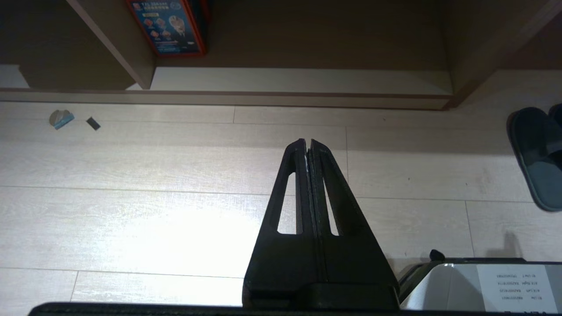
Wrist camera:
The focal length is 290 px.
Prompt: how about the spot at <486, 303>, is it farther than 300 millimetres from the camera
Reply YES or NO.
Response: YES

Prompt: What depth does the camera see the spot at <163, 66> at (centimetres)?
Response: ~76.3 centimetres

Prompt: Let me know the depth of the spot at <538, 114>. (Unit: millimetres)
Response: ~742 millimetres

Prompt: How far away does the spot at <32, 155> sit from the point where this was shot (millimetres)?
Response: ~769 millimetres

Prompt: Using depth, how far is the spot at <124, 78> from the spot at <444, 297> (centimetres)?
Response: ~85.0 centimetres

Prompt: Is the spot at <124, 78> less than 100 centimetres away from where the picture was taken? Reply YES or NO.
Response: YES

